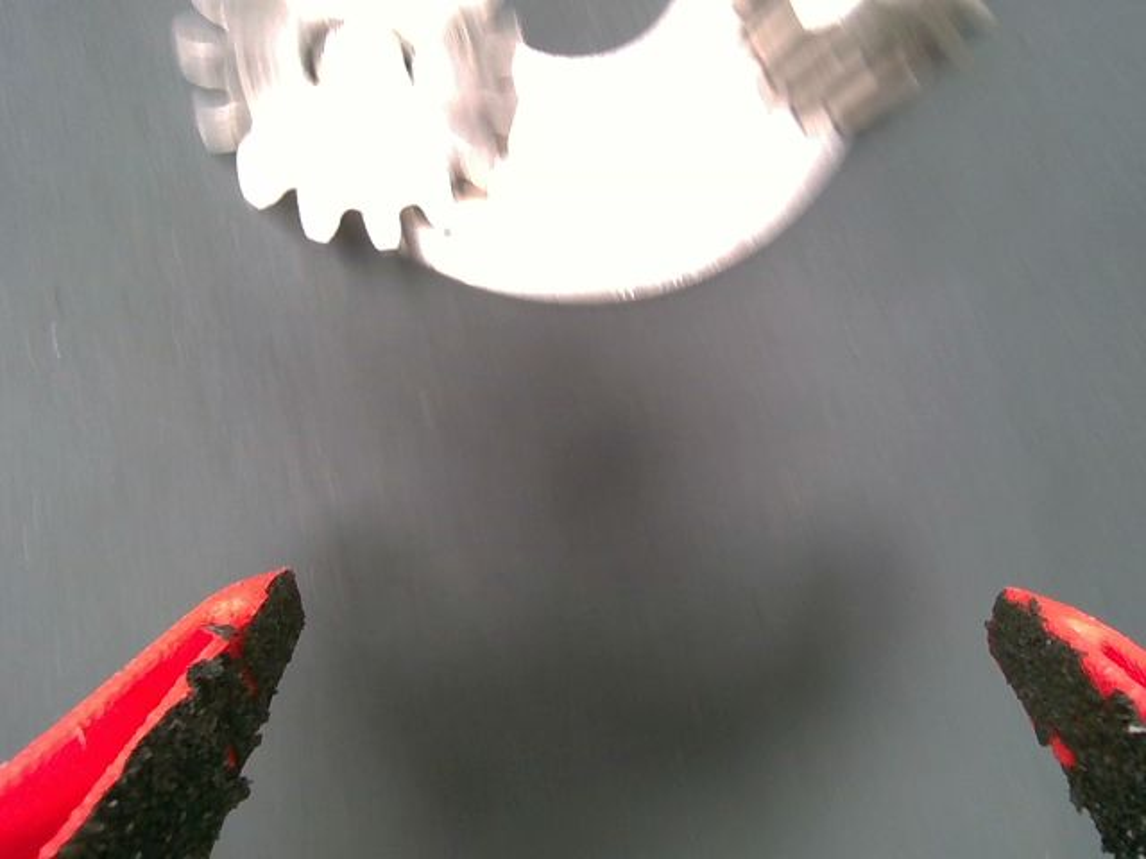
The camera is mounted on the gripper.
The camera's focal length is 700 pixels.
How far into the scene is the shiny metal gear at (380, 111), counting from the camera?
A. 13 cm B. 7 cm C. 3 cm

A

